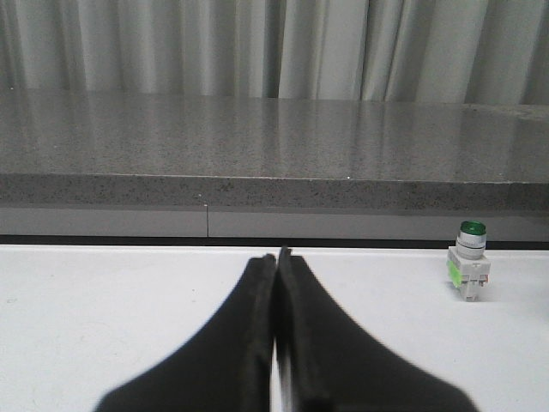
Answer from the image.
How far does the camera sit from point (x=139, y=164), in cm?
Its depth is about 54.8 cm.

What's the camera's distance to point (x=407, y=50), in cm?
Around 105.2 cm.

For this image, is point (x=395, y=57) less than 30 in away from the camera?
No

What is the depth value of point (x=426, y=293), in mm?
Around 463 mm.

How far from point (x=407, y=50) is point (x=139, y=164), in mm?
778 mm

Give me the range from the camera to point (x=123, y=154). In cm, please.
Maybe 58.7 cm.

